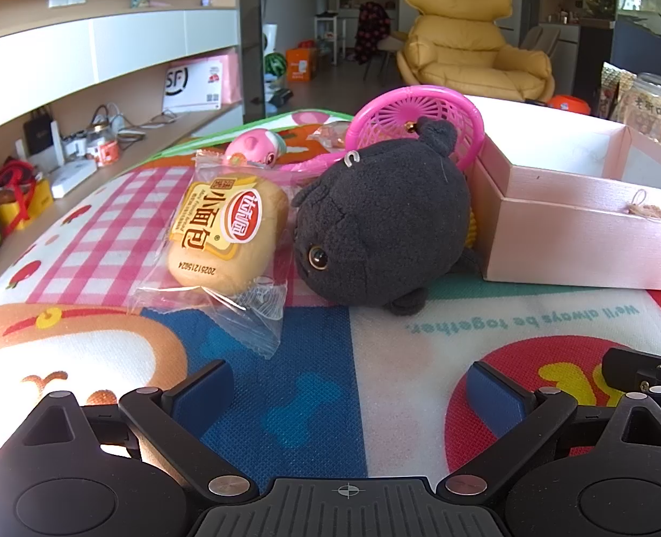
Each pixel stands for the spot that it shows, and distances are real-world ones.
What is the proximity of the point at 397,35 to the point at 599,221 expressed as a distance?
3.866 meters

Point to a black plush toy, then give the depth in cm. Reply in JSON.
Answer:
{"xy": [384, 218], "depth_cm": 16.1}

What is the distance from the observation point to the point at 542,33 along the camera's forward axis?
3.305 metres

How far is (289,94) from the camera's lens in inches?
114.84

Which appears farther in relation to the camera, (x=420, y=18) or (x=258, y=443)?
(x=420, y=18)

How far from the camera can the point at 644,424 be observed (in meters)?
0.068

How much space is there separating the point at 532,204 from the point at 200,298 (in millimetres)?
167

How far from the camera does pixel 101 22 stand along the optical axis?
83.7 cm

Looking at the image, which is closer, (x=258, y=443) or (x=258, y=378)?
(x=258, y=443)

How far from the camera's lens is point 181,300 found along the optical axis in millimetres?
196

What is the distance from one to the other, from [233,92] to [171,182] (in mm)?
1715

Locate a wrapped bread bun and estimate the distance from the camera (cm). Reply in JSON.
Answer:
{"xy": [228, 234], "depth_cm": 18.1}

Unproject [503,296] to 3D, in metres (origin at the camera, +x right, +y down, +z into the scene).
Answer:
(0.091, 0.015, 0.198)

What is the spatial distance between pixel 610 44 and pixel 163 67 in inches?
88.14

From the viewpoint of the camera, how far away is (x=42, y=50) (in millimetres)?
662

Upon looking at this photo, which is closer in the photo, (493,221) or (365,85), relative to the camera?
(493,221)

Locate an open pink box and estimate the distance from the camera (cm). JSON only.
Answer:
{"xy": [609, 245], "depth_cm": 18.3}

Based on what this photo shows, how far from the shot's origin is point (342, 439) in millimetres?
135

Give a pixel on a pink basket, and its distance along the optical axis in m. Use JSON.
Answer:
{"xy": [416, 124], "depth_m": 0.186}

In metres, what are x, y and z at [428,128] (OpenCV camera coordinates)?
(0.046, -0.067, 0.180)

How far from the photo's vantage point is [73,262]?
220 millimetres

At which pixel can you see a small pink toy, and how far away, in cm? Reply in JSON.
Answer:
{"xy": [255, 146], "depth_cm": 27.5}
